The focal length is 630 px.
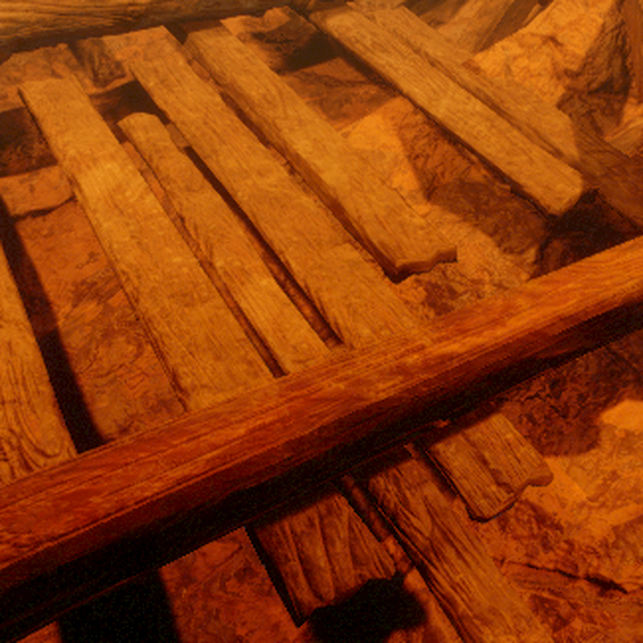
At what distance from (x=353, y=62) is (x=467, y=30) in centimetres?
70

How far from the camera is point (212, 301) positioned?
2.00m

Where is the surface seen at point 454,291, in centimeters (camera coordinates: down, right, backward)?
(-11, 54, -251)

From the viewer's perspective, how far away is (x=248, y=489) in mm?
1322

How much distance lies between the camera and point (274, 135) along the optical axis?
8.89ft

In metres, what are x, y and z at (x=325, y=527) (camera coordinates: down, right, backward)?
(0.49, 0.01, -1.46)

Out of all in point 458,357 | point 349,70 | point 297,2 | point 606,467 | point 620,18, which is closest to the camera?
point 458,357

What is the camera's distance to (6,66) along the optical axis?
395 cm

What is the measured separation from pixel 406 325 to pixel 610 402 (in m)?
0.92

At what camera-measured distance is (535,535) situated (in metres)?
1.94

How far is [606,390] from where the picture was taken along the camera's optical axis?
228 cm

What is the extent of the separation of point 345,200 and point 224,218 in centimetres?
44

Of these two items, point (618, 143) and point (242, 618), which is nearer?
point (242, 618)

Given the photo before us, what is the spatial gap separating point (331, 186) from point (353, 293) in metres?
0.57

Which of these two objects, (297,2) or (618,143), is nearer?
(618,143)

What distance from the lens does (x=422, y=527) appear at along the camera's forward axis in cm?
146

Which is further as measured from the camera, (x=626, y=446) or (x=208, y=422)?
(x=626, y=446)

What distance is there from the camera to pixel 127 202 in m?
2.36

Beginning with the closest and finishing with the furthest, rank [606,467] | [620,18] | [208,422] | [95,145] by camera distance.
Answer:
[208,422], [606,467], [95,145], [620,18]

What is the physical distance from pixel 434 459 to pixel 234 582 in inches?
34.7

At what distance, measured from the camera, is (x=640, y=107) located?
2949 mm

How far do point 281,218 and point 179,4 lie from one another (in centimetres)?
155

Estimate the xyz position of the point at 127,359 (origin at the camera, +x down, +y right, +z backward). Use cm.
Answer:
(16, -76, -259)
